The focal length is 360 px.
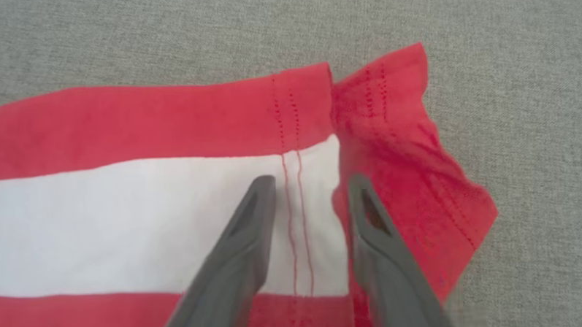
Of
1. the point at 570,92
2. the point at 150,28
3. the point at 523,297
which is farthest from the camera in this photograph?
the point at 150,28

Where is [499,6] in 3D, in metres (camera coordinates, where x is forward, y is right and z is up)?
(0.177, 0.108, 0.082)

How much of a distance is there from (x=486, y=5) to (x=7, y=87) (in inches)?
9.52

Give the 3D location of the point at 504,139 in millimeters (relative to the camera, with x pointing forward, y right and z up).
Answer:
(152, 96, 11)

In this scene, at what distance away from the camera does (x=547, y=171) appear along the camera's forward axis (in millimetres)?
146

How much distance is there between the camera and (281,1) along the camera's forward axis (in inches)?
7.34

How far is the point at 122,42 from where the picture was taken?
185 mm

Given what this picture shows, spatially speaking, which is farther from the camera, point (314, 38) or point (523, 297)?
point (314, 38)

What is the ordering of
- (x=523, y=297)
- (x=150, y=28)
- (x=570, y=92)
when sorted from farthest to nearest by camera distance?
1. (x=150, y=28)
2. (x=570, y=92)
3. (x=523, y=297)

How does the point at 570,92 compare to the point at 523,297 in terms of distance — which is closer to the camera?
the point at 523,297

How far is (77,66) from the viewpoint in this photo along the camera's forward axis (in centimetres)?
18.3

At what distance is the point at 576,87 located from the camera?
15.8cm

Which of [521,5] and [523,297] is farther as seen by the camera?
[521,5]

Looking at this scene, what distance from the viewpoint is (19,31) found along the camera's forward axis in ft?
0.64

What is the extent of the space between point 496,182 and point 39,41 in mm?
230

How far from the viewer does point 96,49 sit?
0.607 feet

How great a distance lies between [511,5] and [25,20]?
252 mm

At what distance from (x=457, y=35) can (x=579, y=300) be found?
13.1 cm

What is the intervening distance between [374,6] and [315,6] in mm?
31

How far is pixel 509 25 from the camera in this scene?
0.17 metres

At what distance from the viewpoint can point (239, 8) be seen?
187 mm

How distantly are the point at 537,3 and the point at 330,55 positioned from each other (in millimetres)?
114

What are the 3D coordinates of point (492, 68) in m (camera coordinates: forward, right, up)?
(0.164, 0.097, 0.046)
